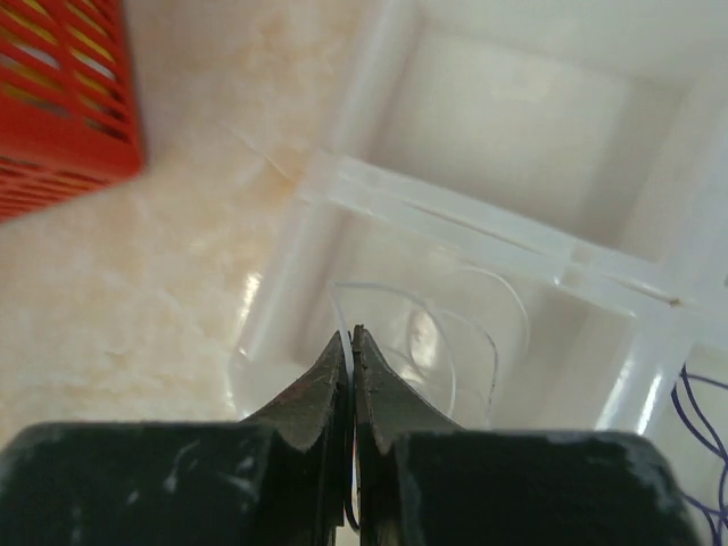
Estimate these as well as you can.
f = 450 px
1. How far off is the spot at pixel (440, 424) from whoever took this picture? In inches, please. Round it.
I'd say 3 in.
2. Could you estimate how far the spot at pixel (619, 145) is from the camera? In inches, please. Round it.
I'd estimate 9 in.
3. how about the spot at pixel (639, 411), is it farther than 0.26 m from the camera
Nope.
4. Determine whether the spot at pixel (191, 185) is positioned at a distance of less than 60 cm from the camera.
Yep.
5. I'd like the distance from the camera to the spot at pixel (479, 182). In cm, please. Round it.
That's 25 cm.
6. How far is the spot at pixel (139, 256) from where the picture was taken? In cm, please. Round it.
32 cm from the camera.
